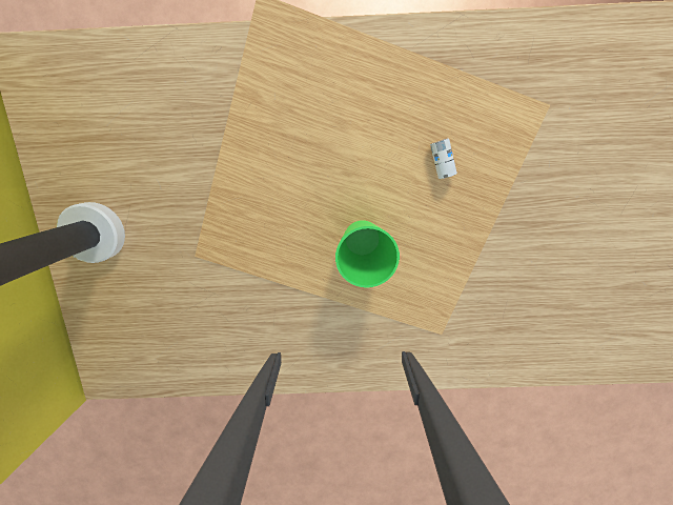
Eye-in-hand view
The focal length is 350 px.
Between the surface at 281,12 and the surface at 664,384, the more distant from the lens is the surface at 664,384.
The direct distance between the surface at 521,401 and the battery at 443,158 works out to 50.3 inches.
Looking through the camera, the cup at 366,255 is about 21.2 inches away.
